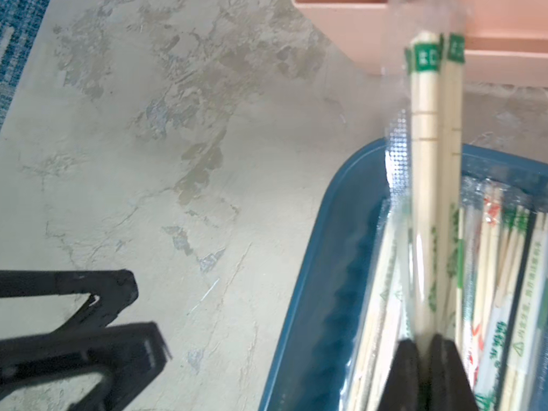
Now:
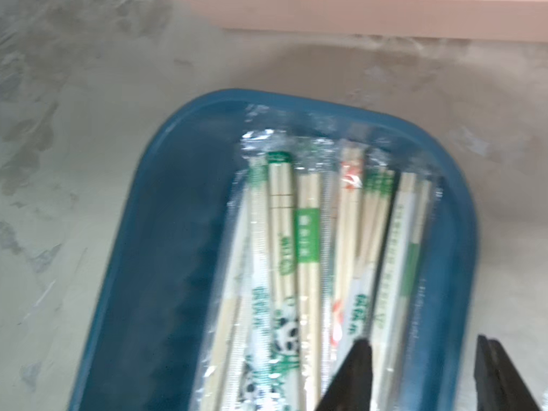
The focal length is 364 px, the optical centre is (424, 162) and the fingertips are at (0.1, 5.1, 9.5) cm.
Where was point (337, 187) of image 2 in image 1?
[478, 221]
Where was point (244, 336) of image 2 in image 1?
[390, 348]
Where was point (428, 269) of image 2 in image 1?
out of view
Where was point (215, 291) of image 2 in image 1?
[361, 304]
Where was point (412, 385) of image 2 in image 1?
out of view
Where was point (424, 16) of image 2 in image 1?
out of view
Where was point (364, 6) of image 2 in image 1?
[513, 63]
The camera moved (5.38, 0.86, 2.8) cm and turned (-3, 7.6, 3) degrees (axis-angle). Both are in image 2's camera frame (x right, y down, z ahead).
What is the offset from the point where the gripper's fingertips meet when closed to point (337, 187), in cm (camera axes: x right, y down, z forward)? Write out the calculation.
Match in image 1: (478, 221)
Lens distortion: small
With the camera's turn undone = (478, 221) rotated by (3, -7.6, -3) degrees = (432, 199)
Disparity in x = 432 - 337 = 95 px
Pixels from centre = 432 - 424 = 8 px
Depth = (focal length · move right - pixels from centre · move ahead) / disparity = (364 · 5.38 - 8 · 2.8) / 95 = (1958.32 - 22.4) / 95 = 1935.92 / 95 = 20.4 cm
Right of the camera = (x - centre x) · depth / focal length = (337 - 424) · 20.4 / 364 = -4.9 cm
Down from the camera = (y - centre y) · depth / focal length = (187 - 162) · 20.4 / 364 = 1.4 cm
Offset = (right, down, depth) - fingertips = (-4.9, 1.4, 20.4) - (0.1, 5.1, 9.5) = (-5.0, -3.7, 10.9) cm
If I closed now, would that point be between the fingertips? no
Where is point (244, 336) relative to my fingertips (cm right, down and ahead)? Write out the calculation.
Match in image 1: (390, 348)
Lens distortion: small
With the camera's turn undone = (390, 348) rotated by (3, -7.6, -3) degrees = (351, 331)
Disparity in x = 351 - 244 = 107 px
Pixels from centre = 351 - 424 = -73 px
Depth = (focal length · move right - pixels from centre · move ahead) / disparity = (364 · 5.38 - (-73) · 2.8) / 107 = (1958.32 - (-204.4)) / 107 = 2162.72 / 107 = 20.2 cm
Right of the camera ≈ -10.0 cm
Down from the camera ≈ 9.0 cm
Offset = (right, down, depth) - fingertips = (-10.0, 9.0, 20.2) - (0.1, 5.1, 9.5) = (-10.1, 3.9, 10.7) cm
If I closed now, would that point be between the fingertips? no
